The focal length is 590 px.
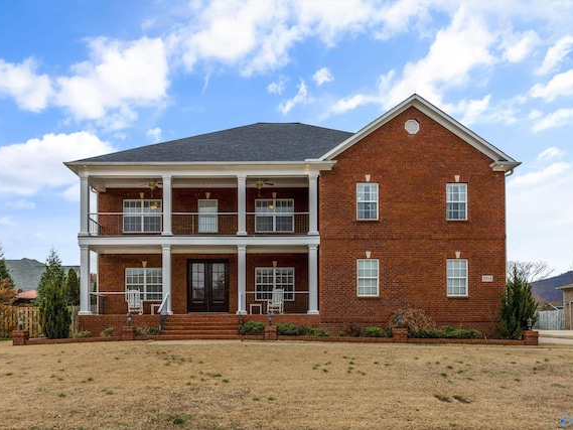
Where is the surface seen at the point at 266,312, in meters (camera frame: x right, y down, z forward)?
(-0.82, 3.95, 23.93)

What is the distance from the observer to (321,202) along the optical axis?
21.9 metres

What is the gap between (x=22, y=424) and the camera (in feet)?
30.2

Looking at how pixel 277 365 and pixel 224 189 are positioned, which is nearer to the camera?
pixel 277 365

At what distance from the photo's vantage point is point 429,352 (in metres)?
16.2

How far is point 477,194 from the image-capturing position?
22.2 m

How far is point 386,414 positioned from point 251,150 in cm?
1515

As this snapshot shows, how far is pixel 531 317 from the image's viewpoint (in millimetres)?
20453

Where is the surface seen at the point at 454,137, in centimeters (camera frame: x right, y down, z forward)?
(627, -289, 2218)

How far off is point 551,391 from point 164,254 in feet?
46.7

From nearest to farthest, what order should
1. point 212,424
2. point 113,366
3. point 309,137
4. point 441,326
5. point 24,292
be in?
1. point 212,424
2. point 113,366
3. point 441,326
4. point 309,137
5. point 24,292

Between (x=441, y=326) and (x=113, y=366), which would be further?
(x=441, y=326)

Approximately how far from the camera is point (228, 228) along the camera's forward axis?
24315mm

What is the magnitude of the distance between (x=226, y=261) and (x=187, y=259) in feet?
5.18

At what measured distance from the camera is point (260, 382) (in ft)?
39.3

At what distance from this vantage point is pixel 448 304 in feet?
70.9

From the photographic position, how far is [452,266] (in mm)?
21893

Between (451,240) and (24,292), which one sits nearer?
(451,240)

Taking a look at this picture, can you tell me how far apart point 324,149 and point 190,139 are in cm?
588

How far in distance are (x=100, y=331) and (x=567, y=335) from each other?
65.6ft

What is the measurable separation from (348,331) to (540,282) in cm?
6173

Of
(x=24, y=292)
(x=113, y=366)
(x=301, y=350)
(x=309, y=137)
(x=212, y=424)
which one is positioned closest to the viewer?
(x=212, y=424)

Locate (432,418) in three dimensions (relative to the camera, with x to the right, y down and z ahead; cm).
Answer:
(239, 333, 972)
